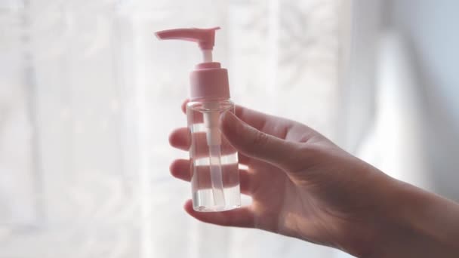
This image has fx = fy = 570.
How much jaw opening does the pink pump dispenser require, in inches?
1.3in.
Taking depth into account, what's the distance between the pink nozzle @ (x=206, y=70) and the pink pump dispenser @ (x=207, y=121), in inches?
1.5in.
How long is it, the pink pump dispenser, in inches?
5.2in.
how long the pink nozzle @ (x=206, y=70) is, in inches?
2.1in.
Estimate how far from the lens the pink nozzle @ (x=206, y=70) is. Report lengths in inches.
15.0in.
Tell me the distance between the camera and the bottle base. Report lengths in inches.
16.2in.
I'd like the real length of the bottle base, please. Report lengths in inches.
1.4in.
